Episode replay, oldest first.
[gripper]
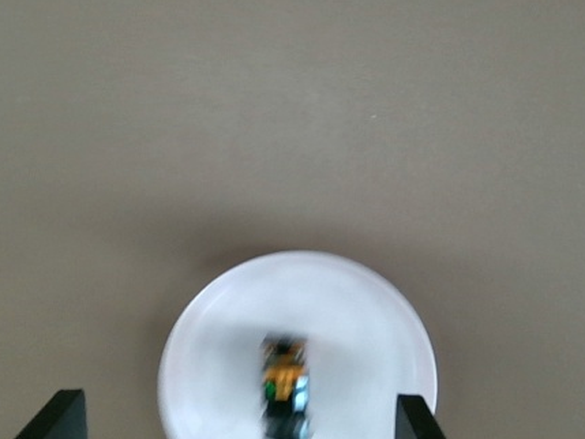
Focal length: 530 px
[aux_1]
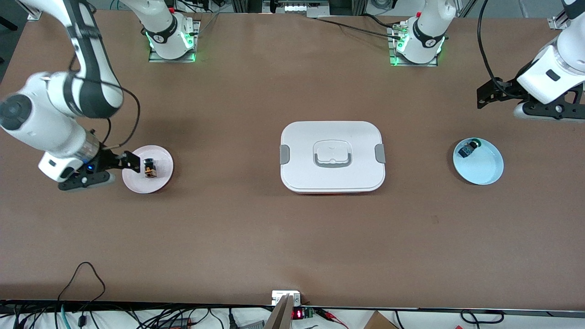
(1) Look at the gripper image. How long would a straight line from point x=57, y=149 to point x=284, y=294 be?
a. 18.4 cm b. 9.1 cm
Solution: a
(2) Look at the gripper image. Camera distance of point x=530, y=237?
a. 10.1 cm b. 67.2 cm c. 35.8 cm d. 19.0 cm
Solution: c
